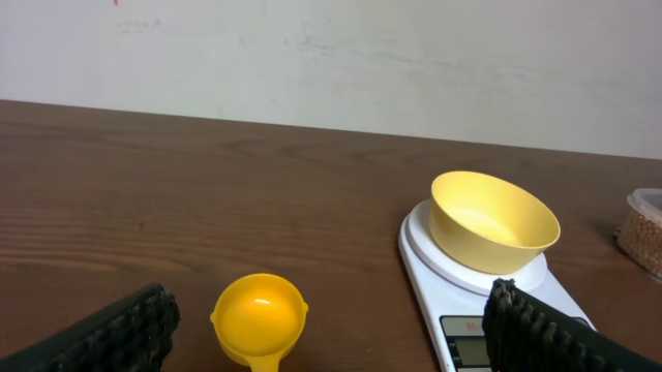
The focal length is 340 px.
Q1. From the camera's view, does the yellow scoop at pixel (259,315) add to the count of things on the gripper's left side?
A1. yes

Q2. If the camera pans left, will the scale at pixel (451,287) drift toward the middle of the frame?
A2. no

